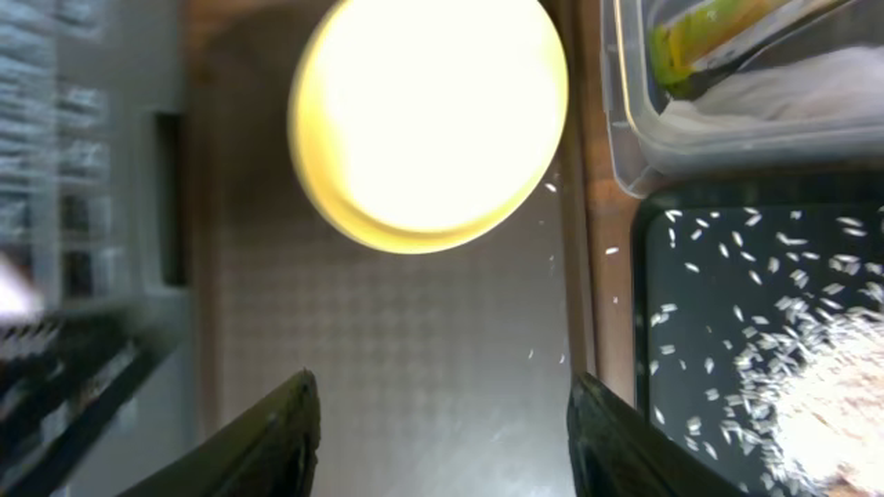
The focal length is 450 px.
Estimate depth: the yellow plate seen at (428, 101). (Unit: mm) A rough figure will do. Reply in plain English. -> The yellow plate seen at (428, 101) sits 297 millimetres from the camera.
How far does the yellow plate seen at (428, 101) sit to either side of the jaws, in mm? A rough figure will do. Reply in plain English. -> The side-to-side move that centers the gripper on the yellow plate seen at (428, 101) is 8 millimetres to the left.
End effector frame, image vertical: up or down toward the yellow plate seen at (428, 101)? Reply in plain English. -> From the wrist cam's viewpoint, getting the tool on the yellow plate seen at (428, 101) means going up.
